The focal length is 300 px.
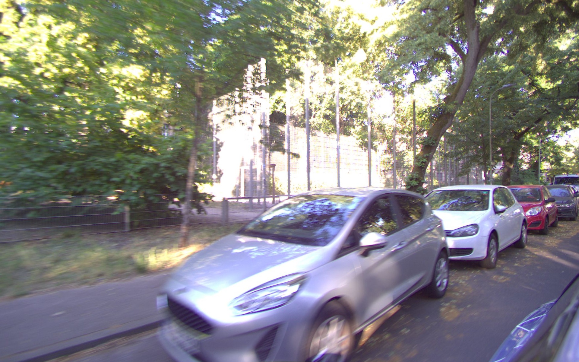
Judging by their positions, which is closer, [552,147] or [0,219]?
[0,219]

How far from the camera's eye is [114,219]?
7.98 metres

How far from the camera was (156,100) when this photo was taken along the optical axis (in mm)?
7446

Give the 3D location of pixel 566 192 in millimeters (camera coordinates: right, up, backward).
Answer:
(12016, -592, -12793)

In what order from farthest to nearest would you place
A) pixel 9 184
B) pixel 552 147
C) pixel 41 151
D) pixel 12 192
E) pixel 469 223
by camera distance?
pixel 552 147 > pixel 41 151 > pixel 12 192 > pixel 9 184 > pixel 469 223

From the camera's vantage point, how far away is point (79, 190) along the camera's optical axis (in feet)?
24.8

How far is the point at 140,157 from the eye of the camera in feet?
24.7

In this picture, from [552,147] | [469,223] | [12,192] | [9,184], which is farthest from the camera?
[552,147]

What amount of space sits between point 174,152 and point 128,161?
1.17m

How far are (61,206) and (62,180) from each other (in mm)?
968

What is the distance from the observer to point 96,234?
6.55 m

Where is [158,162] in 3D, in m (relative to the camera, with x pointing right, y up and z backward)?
(-3.22, 0.37, -7.60)

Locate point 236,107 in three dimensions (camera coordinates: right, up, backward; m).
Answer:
(-1.11, 1.52, -6.70)

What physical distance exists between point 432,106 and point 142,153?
437 inches

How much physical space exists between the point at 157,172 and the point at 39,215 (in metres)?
3.05

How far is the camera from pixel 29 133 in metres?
6.88

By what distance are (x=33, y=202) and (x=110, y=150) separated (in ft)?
6.93

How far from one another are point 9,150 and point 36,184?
170 centimetres

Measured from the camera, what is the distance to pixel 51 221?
711cm

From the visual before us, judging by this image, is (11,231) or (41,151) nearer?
(11,231)

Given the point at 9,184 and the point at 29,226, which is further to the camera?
the point at 29,226

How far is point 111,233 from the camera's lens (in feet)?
22.0

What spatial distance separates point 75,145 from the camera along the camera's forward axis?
6915 millimetres
